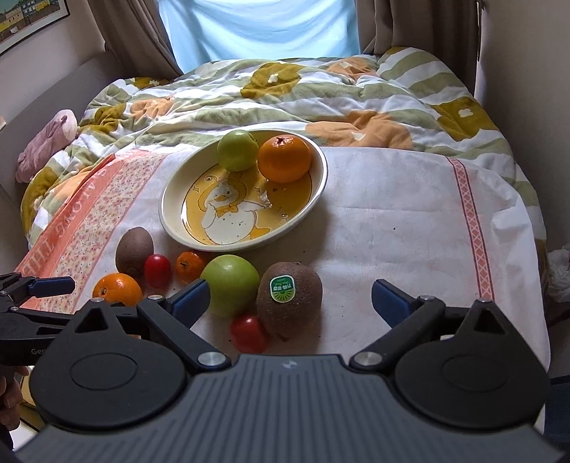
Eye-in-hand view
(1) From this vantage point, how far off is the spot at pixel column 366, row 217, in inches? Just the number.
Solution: 10.8
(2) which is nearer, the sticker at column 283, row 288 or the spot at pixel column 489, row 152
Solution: sticker at column 283, row 288
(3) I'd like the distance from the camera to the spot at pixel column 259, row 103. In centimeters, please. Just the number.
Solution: 88.3
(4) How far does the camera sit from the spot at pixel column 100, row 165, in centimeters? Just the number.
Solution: 45.8
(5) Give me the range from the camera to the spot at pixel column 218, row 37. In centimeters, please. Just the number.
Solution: 131.4
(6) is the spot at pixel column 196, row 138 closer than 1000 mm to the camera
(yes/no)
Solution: yes
